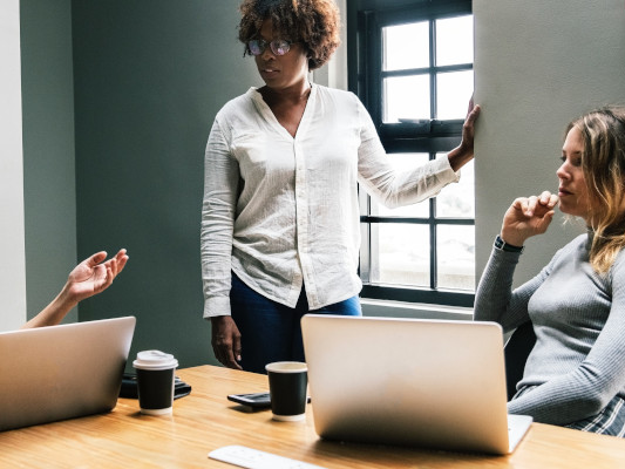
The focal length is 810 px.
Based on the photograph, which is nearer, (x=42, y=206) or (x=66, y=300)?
(x=66, y=300)

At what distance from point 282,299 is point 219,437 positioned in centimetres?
105

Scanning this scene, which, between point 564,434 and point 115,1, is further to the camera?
point 115,1

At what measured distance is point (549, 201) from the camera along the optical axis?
205 centimetres

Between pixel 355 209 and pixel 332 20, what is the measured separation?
601mm

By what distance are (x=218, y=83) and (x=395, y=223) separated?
1025 mm

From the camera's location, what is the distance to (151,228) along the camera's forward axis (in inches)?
158

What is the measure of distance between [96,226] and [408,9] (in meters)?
2.13

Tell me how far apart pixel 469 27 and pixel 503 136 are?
0.75 metres

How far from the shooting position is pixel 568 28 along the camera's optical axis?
2337 mm

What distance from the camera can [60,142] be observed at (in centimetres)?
441

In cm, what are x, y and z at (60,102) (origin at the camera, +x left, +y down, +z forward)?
(139, -73, 440)

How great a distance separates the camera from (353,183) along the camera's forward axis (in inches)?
101

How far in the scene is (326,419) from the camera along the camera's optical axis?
136 centimetres

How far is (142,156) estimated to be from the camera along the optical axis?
13.2ft

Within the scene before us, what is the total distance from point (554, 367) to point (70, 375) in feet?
3.35

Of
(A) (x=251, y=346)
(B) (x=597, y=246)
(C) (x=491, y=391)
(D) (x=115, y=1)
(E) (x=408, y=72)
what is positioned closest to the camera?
(C) (x=491, y=391)

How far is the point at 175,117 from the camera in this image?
3.85 metres

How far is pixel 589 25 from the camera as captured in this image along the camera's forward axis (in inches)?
90.6

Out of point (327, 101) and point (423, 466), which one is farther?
point (327, 101)

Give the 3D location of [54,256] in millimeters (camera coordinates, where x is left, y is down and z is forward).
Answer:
(1424, 120, 4412)

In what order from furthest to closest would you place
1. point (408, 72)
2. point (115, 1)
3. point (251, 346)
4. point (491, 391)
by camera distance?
point (115, 1), point (408, 72), point (251, 346), point (491, 391)

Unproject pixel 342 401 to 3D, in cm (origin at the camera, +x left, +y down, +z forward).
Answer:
(-5, 27, 133)
